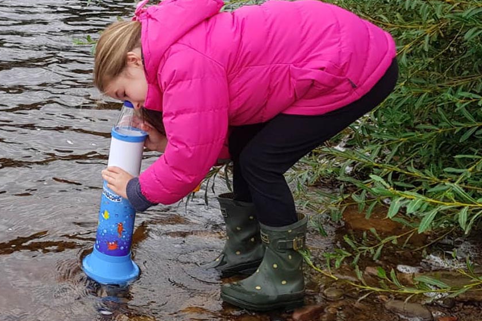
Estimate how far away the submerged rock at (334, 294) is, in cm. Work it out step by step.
Endpoints: (323, 293), (343, 293)
True span ≈ 9.7 cm
Span in pixels = 343 - 323 = 20 px
Focal length ≈ 710 px
Distance = focal length * true span / span in pixels = 710 * 9.7 / 20 = 344.3 cm
